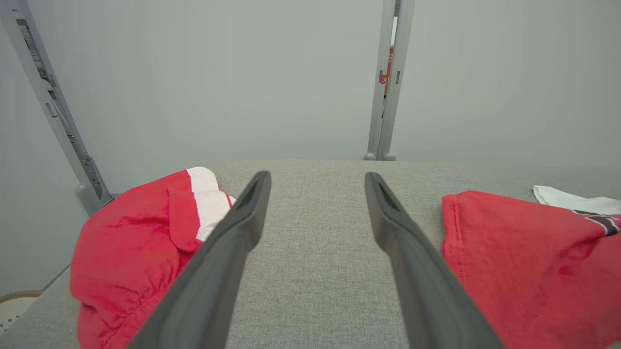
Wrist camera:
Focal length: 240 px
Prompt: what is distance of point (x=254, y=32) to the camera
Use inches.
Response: 25.0 inches.

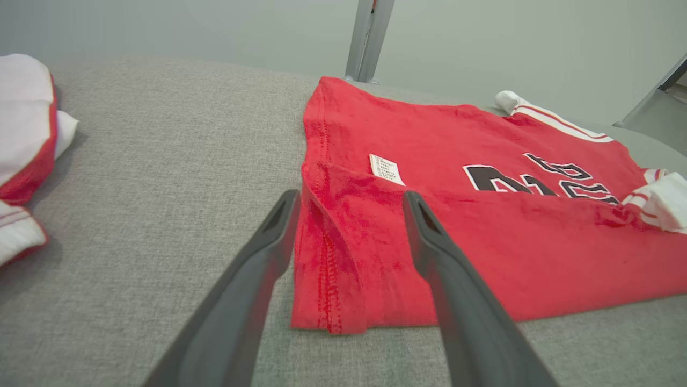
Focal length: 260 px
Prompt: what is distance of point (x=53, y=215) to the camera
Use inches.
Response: 5.4 inches.

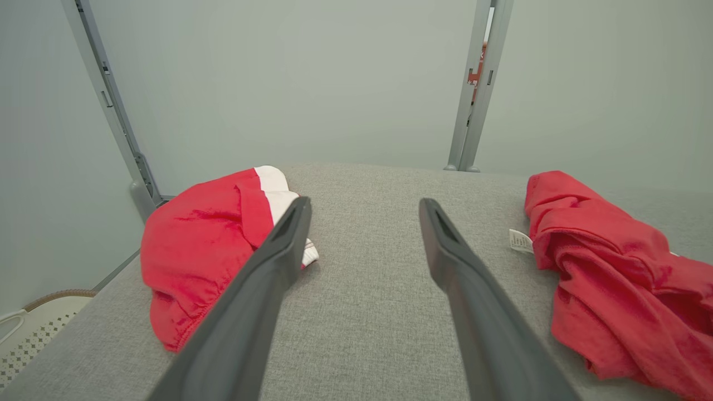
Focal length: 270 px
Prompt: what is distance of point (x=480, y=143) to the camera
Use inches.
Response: 29.7 inches.

